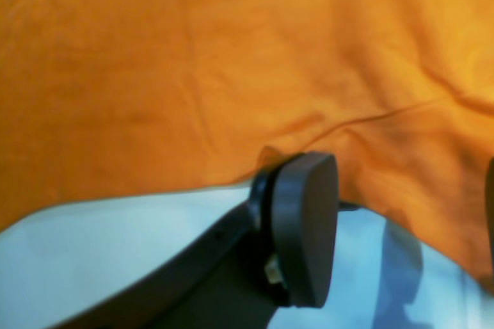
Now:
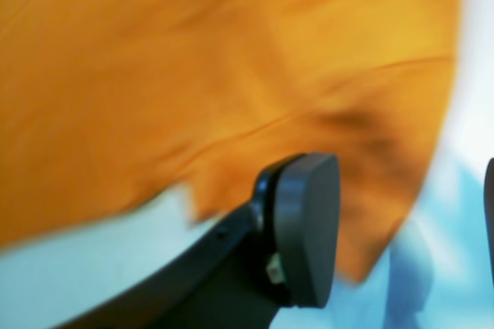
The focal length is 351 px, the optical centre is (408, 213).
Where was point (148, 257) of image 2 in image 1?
hidden
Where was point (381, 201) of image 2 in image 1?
out of view
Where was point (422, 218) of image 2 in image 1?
out of view
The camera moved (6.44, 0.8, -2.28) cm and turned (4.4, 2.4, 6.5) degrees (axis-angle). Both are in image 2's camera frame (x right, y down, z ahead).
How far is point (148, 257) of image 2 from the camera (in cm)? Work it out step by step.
Match in image 1: hidden, so can't triangulate
Depth by eye ≈ 22.6 cm
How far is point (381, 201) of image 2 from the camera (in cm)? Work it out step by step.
Match in image 1: out of view, so can't triangulate
Depth by eye ≈ 19.1 cm
